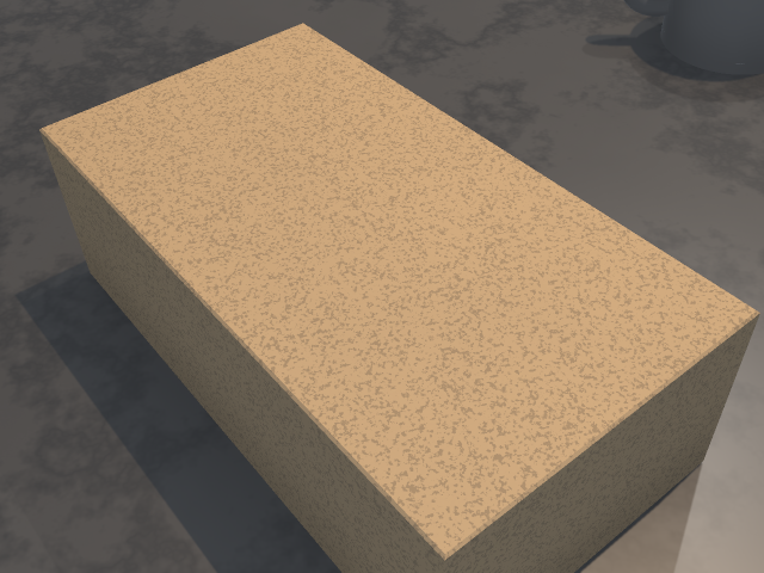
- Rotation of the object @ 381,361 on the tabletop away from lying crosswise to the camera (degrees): 51
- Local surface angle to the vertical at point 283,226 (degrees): 90
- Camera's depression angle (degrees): 44
